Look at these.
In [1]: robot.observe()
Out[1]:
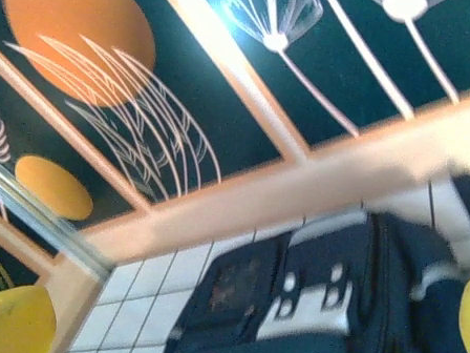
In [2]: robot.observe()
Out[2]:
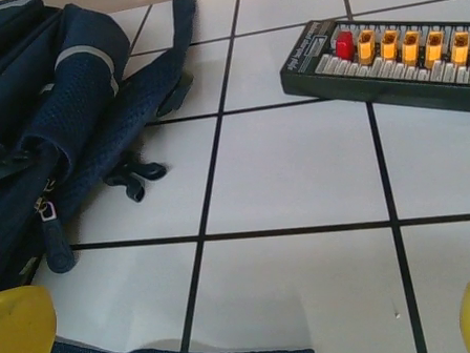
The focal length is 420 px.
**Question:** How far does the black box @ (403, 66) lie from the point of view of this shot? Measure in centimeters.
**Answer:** I'd estimate 24.9 centimeters.

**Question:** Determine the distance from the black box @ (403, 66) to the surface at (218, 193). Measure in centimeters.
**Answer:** It comes to 13.8 centimeters.

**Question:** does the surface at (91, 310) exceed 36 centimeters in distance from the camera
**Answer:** Nope.

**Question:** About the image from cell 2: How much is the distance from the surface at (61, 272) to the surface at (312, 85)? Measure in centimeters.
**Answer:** Straight line: 19.0 centimeters.

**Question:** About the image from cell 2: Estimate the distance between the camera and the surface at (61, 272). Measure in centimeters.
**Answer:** That's 23.5 centimeters.

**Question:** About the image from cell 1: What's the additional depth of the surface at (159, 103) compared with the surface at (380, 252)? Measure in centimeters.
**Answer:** The surface at (159, 103) is 16.4 centimeters farther back.

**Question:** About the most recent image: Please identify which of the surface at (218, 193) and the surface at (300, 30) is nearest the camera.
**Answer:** That's the surface at (218, 193).

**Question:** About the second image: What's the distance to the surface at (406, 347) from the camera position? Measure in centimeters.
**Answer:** 16.7 centimeters or so.

